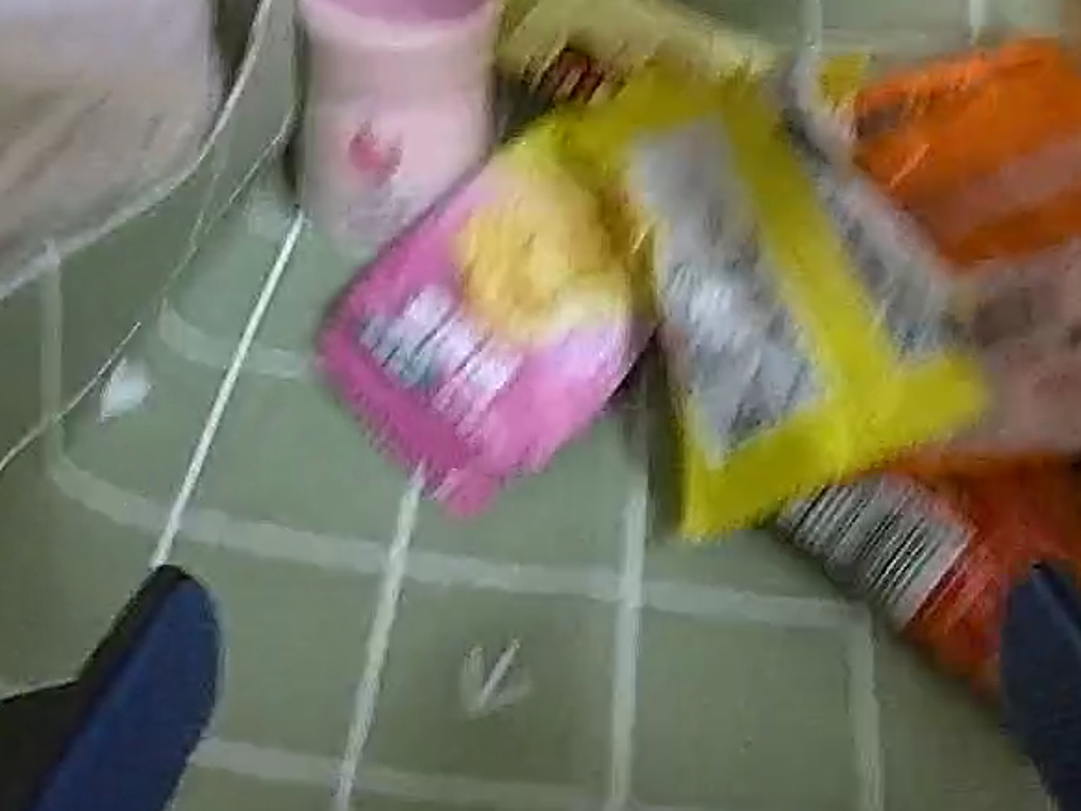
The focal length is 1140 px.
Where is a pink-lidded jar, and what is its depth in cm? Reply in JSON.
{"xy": [393, 23], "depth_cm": 27.3}
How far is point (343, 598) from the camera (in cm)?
20.3
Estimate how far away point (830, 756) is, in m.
0.19
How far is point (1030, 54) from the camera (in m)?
0.26
